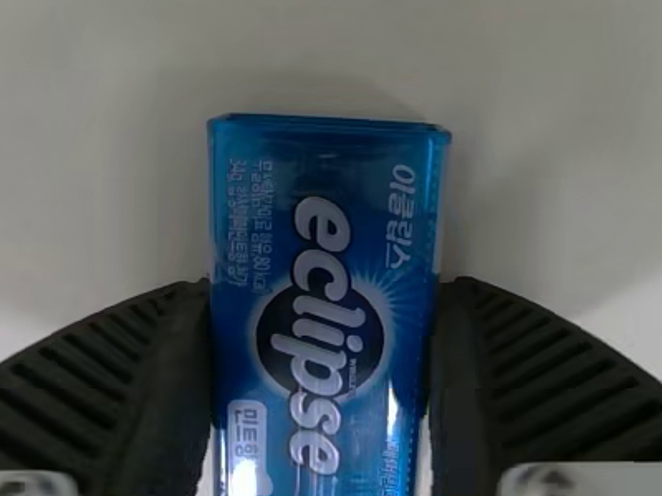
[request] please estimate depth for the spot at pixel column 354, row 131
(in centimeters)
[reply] around 9.9 centimeters
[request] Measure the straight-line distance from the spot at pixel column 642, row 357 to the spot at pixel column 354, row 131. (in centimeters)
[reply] around 8.0 centimeters
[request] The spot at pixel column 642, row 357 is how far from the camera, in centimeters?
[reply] around 13.1 centimeters
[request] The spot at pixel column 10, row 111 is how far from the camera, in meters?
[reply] around 0.125 meters
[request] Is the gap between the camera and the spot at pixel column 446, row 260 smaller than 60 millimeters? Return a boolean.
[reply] false
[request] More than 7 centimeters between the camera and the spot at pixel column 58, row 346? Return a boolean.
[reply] true
